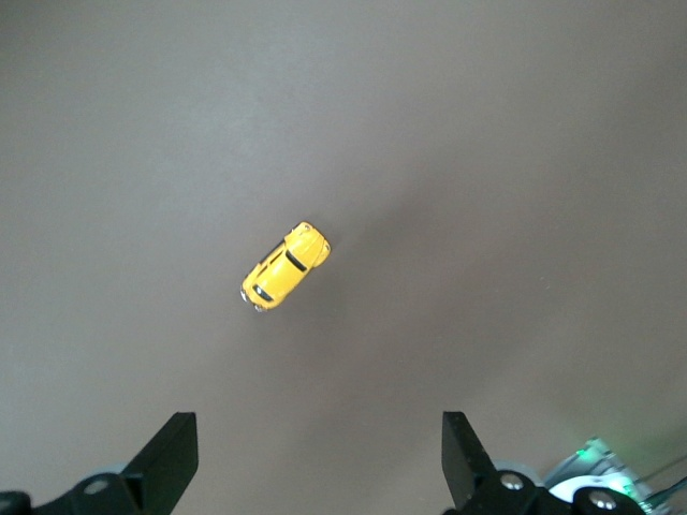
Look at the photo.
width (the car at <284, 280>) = 46 mm
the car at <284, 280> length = 109 mm
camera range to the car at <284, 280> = 443 mm
